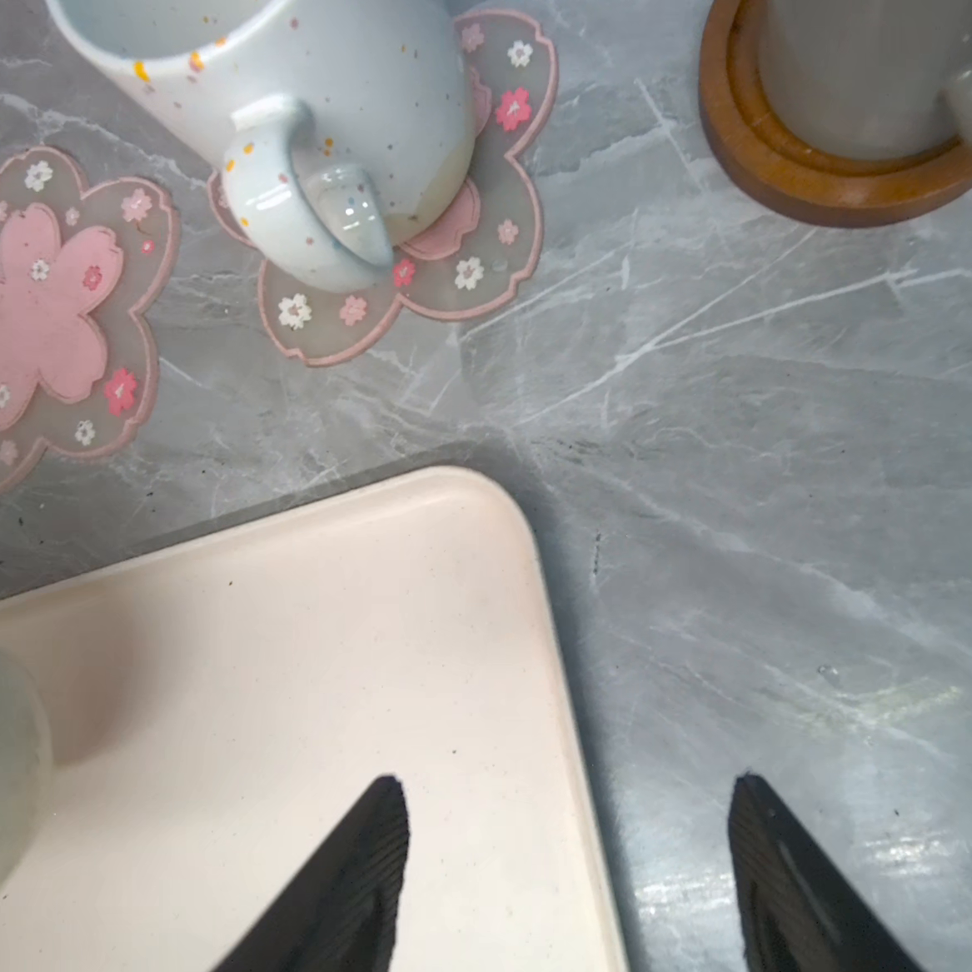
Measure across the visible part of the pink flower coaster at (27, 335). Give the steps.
Real span ≈ 15.0 cm
Edge pixels: (11, 485), (61, 152)
Span in pixels = √((61 − 11)² + (485 − 152)²) = 337 px
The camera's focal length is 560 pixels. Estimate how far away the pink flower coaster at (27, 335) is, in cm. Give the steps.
Depth = focal length × real span ÷ span in pixels = 560 × 15.0 ÷ 337 = 24.9 cm
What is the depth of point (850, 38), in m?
0.146
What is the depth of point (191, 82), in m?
0.131
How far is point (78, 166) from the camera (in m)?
0.264
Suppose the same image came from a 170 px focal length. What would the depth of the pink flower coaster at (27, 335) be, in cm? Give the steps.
Depth = focal length × real span ÷ span in pixels = 170 × 15.0 ÷ 337 = 7.6 cm
